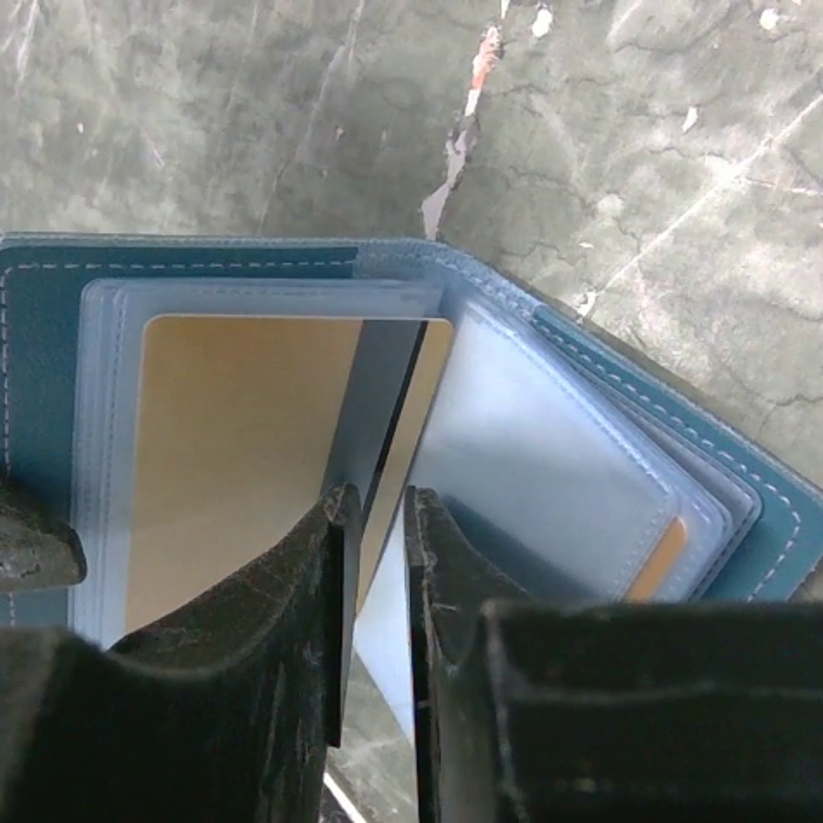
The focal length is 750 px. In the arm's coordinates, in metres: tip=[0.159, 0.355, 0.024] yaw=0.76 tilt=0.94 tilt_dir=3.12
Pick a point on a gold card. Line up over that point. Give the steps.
Gold card: pixel (225, 441)
Spot straight below the gripper: (385, 504)
Offset right in the picture ≈ -0.005 m
Offset up in the picture ≈ 0.019 m
Picture right, in the arm's axes = (cos(yaw), sin(yaw)) = (cos(0.76), sin(0.76)) = (0.725, 0.689)
Picture up, in the arm's axes = (-sin(yaw), cos(yaw)) = (-0.689, 0.725)
Move = offset right · picture right + offset up · picture up = -0.005 · (0.725, 0.689) + 0.019 · (-0.689, 0.725) = (-0.017, 0.010) m
New position = tip + move = (0.159, 0.355) + (-0.017, 0.010) = (0.142, 0.365) m
Distance to move = √((-0.017)² + 0.010²) = 0.01972 m
Lined up before the move (within 0.02 m)? 0.01972 < 0.02, so yes
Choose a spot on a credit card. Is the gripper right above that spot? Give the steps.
Credit card: pixel (388, 407)
Spot straight below the gripper: (385, 504)
Offset right in the picture ≈ 0.004 m
Offset up in the picture ≈ 0.022 m
Picture right, in the arm's axes = (cos(yaw), sin(yaw)) = (cos(0.76), sin(0.76)) = (0.725, 0.689)
Picture up, in the arm's axes = (-sin(yaw), cos(yaw)) = (-0.689, 0.725)
Move = offset right · picture right + offset up · picture up = 0.004 · (0.725, 0.689) + 0.022 · (-0.689, 0.725) = (-0.012, 0.019) m
New position = tip + move = (0.159, 0.355) + (-0.012, 0.019) = (0.147, 0.374) m
Distance to move = √((-0.012)² + 0.019²) = 0.022 m
Lined up (within 0.02 m)? 0.022 ≥ 0.02, so no
